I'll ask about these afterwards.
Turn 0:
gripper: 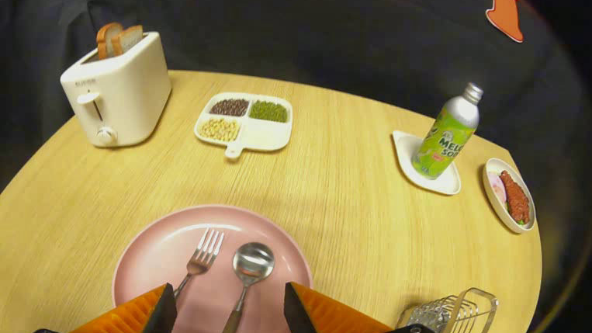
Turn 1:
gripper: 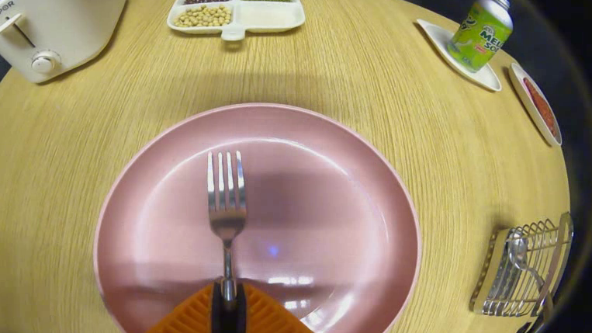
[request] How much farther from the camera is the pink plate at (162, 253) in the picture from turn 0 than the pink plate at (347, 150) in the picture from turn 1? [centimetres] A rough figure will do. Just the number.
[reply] 6
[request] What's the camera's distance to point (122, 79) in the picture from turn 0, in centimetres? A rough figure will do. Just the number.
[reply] 27
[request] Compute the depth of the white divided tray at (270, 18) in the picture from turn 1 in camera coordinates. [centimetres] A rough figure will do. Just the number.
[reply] 25
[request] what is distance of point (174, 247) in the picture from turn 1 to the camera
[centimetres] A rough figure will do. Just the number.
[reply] 14
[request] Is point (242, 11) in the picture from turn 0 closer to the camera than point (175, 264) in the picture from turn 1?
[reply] no
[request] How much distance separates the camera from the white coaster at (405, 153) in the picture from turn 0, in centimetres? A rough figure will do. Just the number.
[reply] 45
